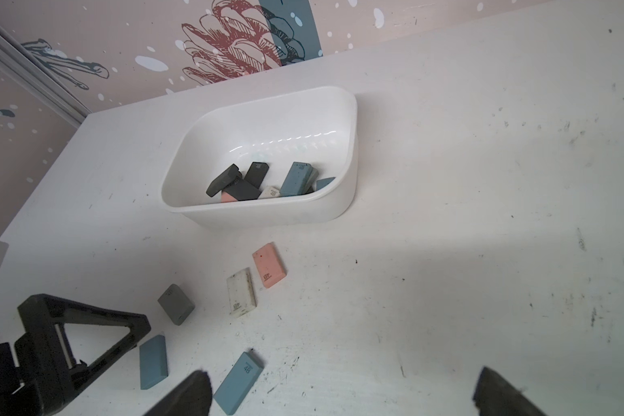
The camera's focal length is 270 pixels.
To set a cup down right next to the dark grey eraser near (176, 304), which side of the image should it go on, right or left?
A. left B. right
A. left

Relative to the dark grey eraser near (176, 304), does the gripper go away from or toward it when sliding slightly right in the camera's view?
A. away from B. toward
A. away from

